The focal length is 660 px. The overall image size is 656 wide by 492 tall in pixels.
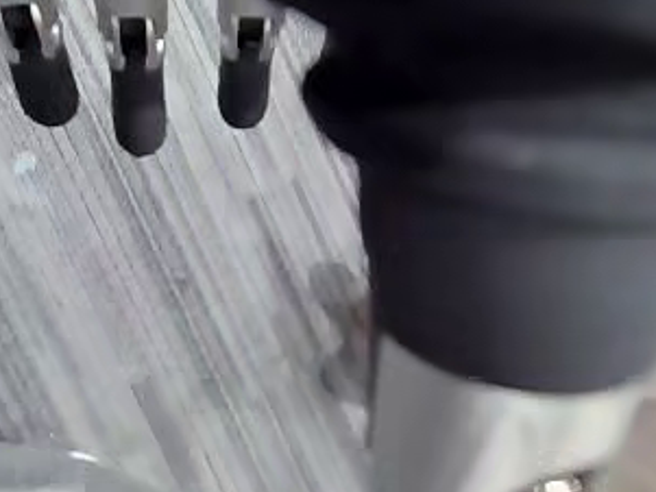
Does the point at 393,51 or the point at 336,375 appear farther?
the point at 336,375

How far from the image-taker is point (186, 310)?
648mm

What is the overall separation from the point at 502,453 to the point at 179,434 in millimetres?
611

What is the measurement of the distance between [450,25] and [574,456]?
0.145ft

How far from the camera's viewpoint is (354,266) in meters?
0.816

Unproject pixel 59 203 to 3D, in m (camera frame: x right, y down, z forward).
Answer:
(-0.242, -0.039, 0.564)

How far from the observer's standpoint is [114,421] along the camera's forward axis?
591 mm

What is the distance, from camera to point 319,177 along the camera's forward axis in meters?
0.790

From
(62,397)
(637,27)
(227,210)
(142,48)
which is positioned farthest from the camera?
(227,210)

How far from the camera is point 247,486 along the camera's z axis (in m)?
0.685

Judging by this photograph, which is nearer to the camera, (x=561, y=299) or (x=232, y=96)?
(x=561, y=299)

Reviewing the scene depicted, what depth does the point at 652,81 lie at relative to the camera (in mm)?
48

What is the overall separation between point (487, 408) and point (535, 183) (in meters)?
0.023

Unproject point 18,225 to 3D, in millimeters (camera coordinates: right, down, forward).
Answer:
(-269, -18, 537)

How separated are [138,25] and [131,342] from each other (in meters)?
0.494

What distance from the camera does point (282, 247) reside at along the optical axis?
2.432 feet

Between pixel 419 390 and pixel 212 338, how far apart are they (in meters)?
0.618

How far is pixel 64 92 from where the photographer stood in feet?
0.536

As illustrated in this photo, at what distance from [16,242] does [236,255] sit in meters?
0.236

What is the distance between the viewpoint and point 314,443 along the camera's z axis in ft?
2.472

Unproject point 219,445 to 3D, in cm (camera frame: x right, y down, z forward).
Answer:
(-11.1, 20.1, 66.4)

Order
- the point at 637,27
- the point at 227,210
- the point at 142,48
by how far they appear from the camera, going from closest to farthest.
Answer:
the point at 637,27
the point at 142,48
the point at 227,210

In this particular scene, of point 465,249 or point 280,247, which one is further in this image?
point 280,247
